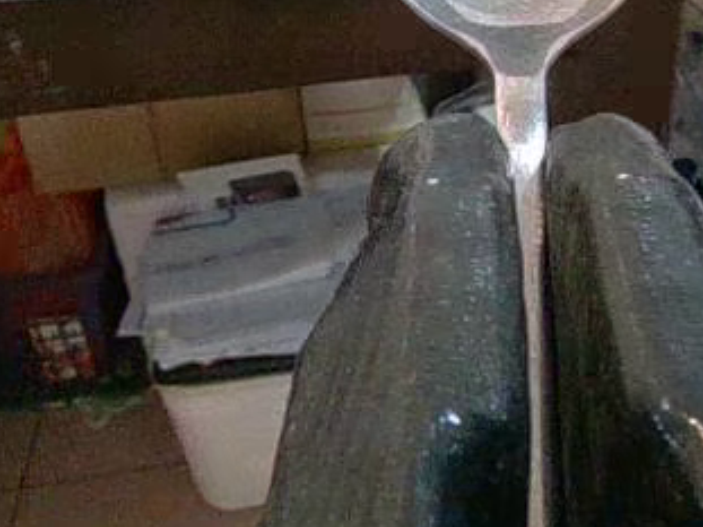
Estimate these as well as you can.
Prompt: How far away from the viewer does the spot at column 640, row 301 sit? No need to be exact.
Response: About 6 cm from the camera.

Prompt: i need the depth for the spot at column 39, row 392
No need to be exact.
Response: Approximately 123 cm.

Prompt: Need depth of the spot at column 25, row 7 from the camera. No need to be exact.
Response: Looks like 49 cm.

